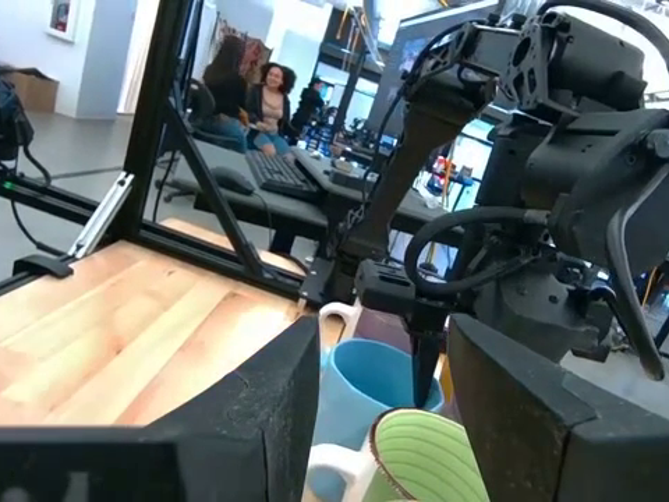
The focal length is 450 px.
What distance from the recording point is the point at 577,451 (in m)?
0.055

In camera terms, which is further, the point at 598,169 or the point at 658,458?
the point at 598,169

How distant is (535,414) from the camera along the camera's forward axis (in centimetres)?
6.4

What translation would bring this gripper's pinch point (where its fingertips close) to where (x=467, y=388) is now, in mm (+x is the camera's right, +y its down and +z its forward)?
(14, 9, -18)

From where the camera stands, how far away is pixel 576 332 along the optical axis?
0.260m

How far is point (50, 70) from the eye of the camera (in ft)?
13.784

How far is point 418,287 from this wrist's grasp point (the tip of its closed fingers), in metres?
0.213

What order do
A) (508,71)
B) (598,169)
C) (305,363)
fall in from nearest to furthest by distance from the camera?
(305,363), (598,169), (508,71)

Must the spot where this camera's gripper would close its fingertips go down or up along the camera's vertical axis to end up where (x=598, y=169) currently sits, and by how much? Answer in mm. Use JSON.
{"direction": "up", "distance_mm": 59}

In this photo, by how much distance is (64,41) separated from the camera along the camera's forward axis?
13.546ft

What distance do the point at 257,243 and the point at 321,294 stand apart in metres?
0.309

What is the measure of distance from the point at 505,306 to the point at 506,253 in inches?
1.64

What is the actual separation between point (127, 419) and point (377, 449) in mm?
260

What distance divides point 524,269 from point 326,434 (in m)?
0.180

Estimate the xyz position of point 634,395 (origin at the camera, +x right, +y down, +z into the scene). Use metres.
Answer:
(1.982, 0.952, 2.904)

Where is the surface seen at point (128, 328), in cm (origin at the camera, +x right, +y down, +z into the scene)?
(-23.2, 8.7, 51.5)

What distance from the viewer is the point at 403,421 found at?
269 millimetres

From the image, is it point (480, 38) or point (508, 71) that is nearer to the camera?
point (508, 71)

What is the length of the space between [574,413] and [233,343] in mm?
530

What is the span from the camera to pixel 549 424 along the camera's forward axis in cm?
6.1

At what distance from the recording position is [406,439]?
271 mm

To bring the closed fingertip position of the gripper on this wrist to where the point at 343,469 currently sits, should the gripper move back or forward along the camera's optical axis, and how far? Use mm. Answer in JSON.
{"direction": "forward", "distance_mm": 132}

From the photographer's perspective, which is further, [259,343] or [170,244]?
[170,244]

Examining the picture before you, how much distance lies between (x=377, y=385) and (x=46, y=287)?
41.0 centimetres

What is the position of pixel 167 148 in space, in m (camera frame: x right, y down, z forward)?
(-0.271, -0.167, 0.744)

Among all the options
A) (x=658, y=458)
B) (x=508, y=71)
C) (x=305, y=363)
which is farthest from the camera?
(x=508, y=71)

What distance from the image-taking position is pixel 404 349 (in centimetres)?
41.0
